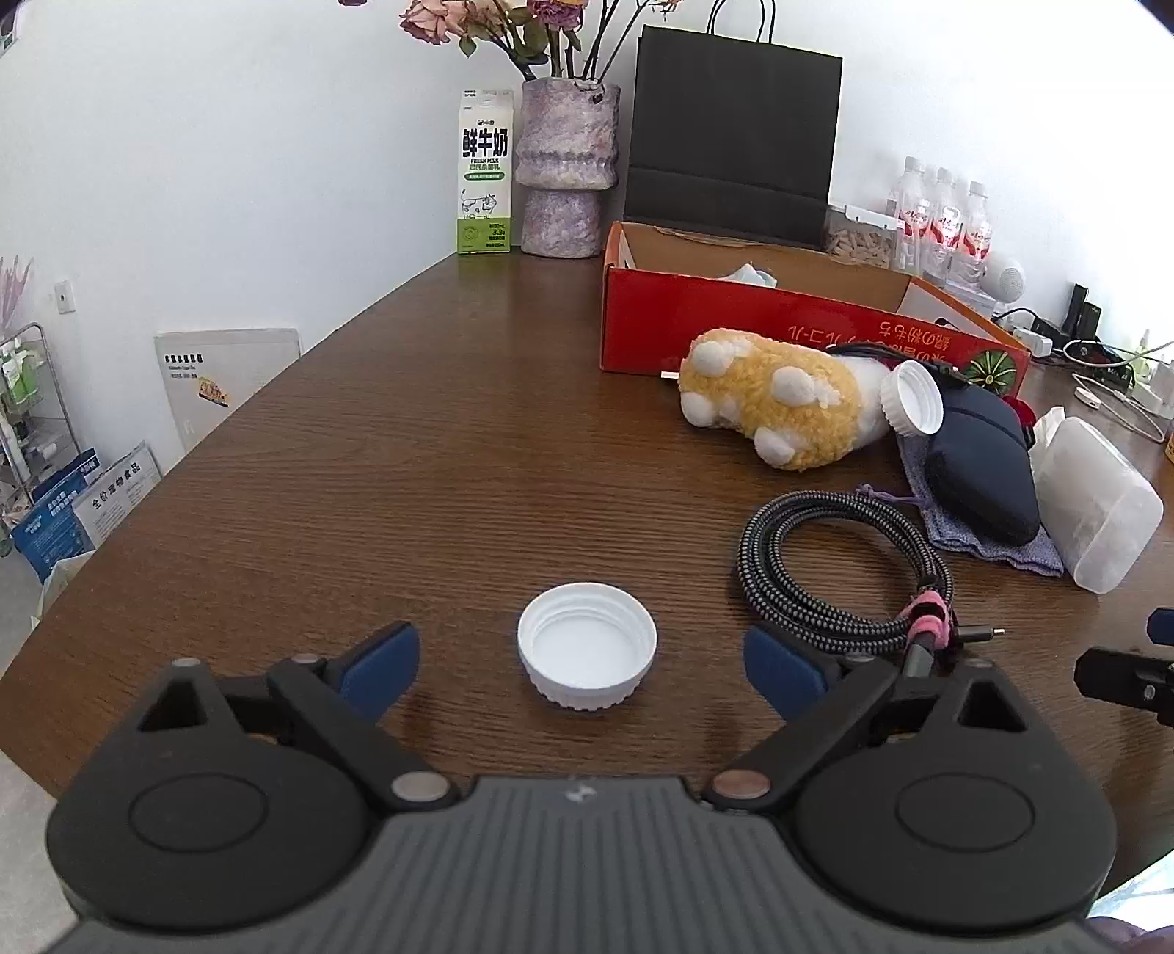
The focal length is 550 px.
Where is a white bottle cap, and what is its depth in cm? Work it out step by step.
Location: (585, 637)
Endpoints: (518, 645), (656, 645)
Size in the image = 656 - 518 = 138 px
Real size ≈ 4.1 cm
Distance = focal length · real size / size in the image = 550 · 4.1 / 138 = 16.3 cm
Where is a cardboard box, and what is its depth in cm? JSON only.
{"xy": [666, 296], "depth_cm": 32.1}
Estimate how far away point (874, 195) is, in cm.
64.9
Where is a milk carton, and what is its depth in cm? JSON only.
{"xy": [486, 111], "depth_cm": 57.7}
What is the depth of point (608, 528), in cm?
22.9
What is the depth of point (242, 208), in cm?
75.0
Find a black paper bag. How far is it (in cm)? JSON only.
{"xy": [731, 120], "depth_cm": 54.2}
